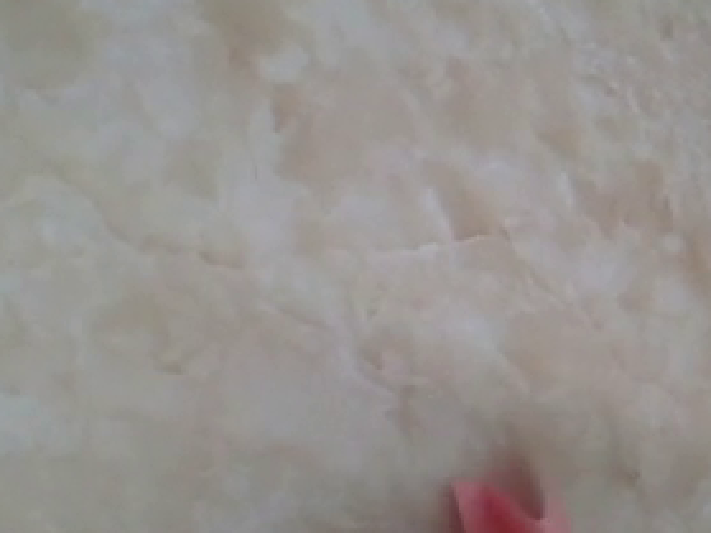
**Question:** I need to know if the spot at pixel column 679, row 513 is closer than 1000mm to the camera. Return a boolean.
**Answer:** true

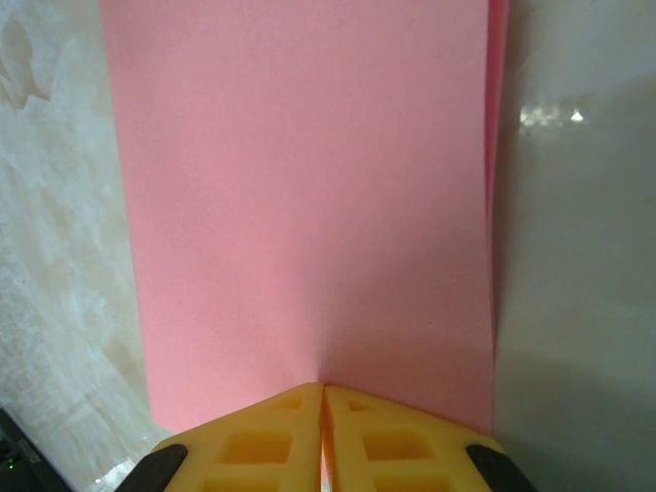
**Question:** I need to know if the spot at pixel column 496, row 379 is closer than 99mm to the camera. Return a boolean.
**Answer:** true

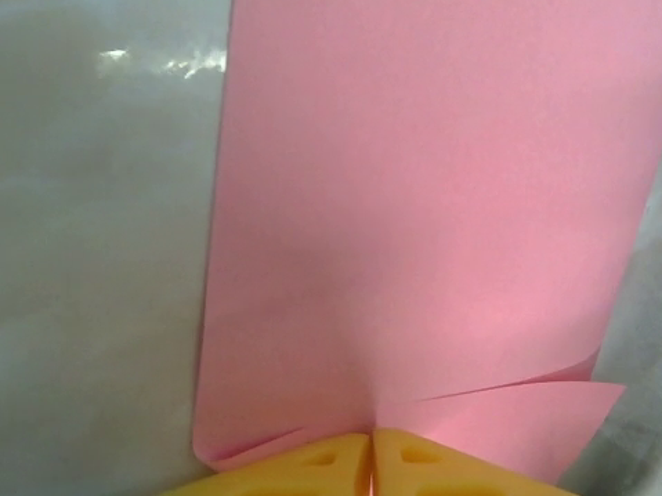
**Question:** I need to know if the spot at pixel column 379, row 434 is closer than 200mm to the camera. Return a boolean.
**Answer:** true

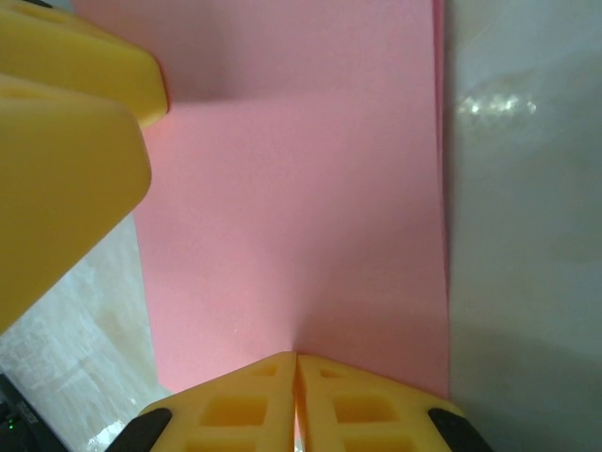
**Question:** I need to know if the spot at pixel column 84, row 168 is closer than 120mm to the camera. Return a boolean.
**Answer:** true

